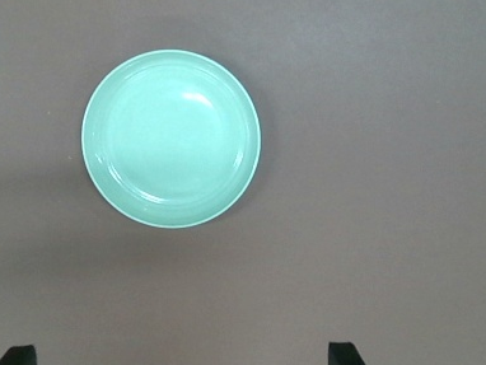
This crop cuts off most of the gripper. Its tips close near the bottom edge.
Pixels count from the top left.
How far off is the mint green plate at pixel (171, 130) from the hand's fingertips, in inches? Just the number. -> 16.4
